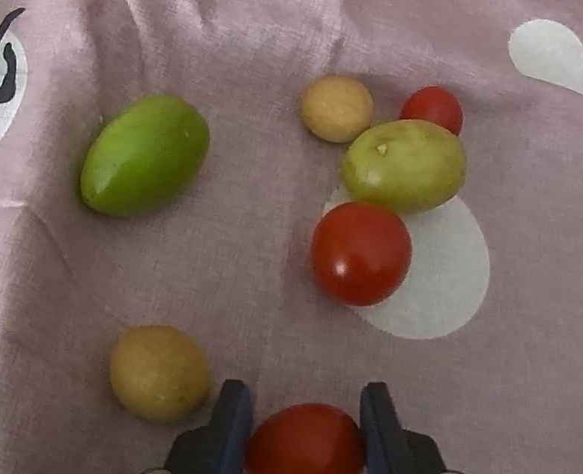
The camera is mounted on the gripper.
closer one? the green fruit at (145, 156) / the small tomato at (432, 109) the green fruit
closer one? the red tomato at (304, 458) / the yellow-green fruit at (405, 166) the red tomato
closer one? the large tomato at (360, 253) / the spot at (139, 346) the spot at (139, 346)
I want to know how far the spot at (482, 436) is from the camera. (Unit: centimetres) 13.1 cm
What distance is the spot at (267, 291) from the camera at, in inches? 5.6 in
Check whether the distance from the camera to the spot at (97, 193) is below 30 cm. yes
